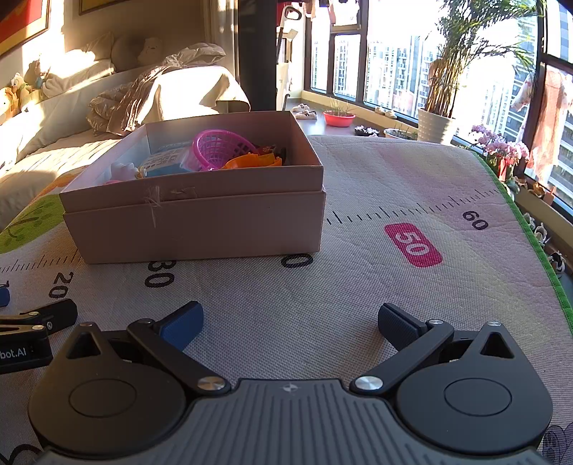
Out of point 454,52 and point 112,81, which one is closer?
point 112,81

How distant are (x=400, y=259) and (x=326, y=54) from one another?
383.5 centimetres

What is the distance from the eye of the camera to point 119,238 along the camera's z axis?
162 mm

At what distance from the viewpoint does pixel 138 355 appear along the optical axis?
7.3 cm

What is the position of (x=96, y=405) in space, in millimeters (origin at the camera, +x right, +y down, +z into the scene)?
(-43, 37, 39)

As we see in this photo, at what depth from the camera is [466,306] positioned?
15.3cm

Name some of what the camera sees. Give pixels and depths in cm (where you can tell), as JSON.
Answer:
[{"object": "pink basket", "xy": [218, 148], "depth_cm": 24.8}, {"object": "orange toy", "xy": [250, 162]}, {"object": "blue packet", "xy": [161, 166], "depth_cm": 20.9}]

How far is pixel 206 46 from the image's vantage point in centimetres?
85.0

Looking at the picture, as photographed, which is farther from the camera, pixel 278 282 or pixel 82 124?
pixel 82 124

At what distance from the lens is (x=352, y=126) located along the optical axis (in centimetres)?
251.7

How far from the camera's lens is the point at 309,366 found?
12.7cm

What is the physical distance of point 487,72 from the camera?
1.257 meters

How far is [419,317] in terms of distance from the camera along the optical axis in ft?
0.489

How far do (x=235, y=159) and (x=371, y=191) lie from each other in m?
0.145

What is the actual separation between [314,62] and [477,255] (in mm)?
4098

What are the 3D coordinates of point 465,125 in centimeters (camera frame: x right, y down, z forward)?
(131.6, -86.7, 154.7)

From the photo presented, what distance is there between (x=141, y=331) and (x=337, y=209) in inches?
7.93

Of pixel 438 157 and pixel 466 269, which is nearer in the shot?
pixel 466 269
